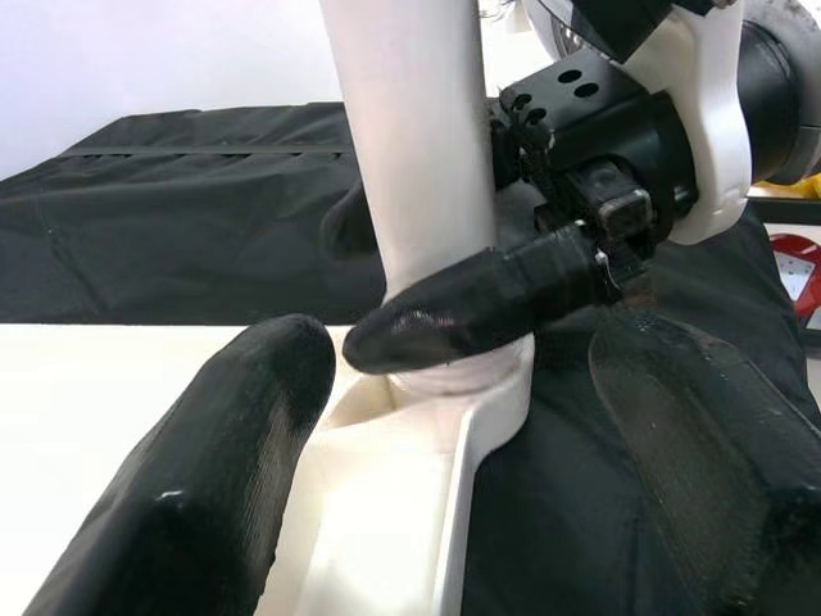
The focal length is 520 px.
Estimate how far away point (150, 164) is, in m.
0.427
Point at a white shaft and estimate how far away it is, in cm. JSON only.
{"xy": [406, 54], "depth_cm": 12.8}
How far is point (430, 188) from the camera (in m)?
0.144
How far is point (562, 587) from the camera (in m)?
0.147
